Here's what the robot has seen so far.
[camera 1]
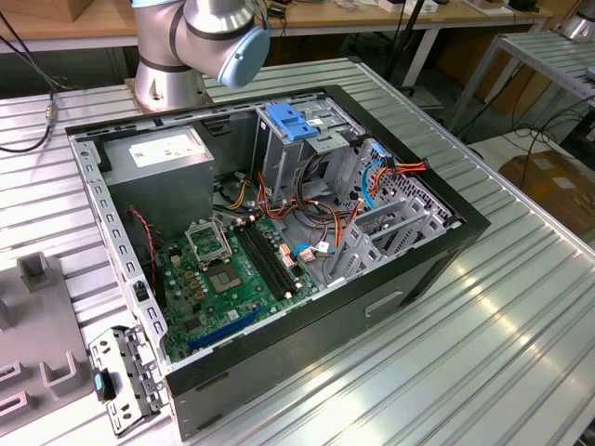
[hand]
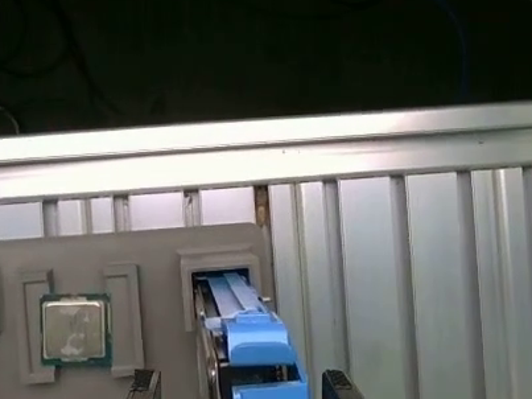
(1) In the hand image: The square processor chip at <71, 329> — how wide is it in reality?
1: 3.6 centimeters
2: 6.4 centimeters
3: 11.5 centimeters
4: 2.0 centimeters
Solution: 1
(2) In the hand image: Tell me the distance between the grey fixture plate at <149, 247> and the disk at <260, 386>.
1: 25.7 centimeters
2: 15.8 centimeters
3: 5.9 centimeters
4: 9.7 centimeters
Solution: 2
